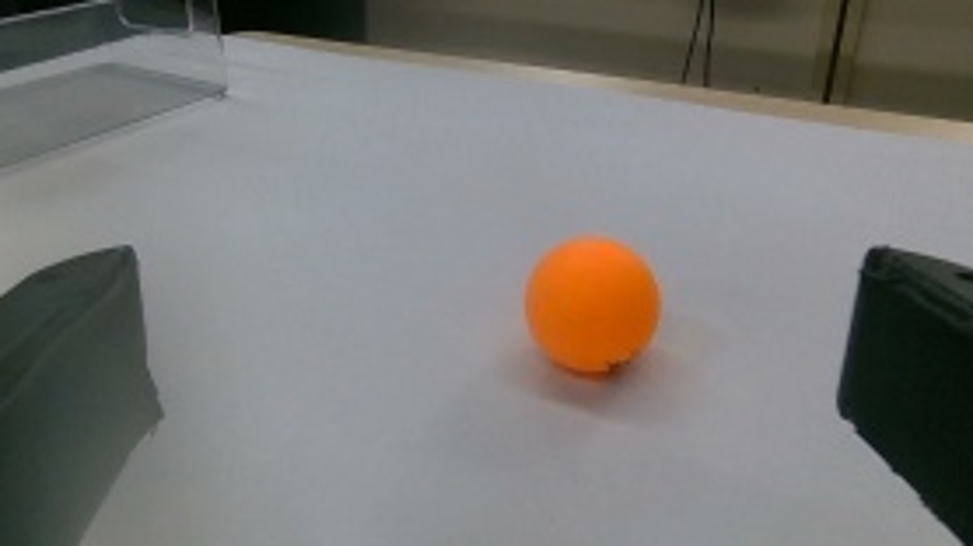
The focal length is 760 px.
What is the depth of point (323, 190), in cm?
36.2
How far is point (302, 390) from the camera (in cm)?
23.1
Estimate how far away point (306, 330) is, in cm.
26.0
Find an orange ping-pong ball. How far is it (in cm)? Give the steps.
Pixel: (589, 288)
Edges: (544, 257), (638, 351)
Size in the image = sqrt((638 - 544)^2 + (351 - 257)^2) = 133 px
Physical size ≈ 3.7 cm
Depth = focal length * physical size / size in the image = 760 * 3.7 / 133 = 21.1 cm
